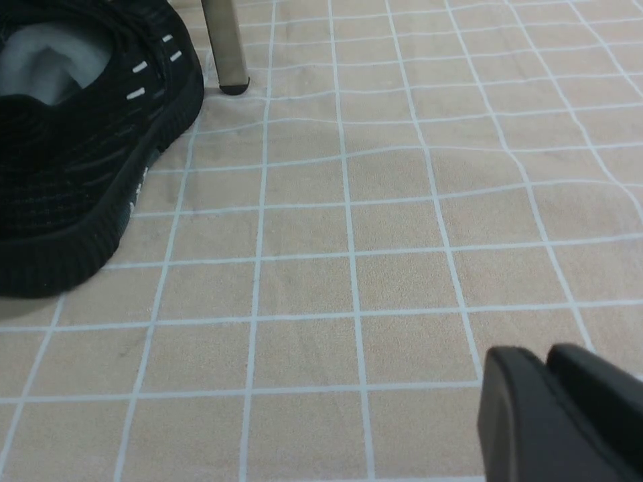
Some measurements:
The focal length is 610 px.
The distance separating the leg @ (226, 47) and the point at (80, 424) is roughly 234 mm.
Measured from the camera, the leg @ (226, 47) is 361 mm away.
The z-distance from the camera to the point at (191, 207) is 307 mm.
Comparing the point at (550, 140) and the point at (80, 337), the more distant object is the point at (550, 140).
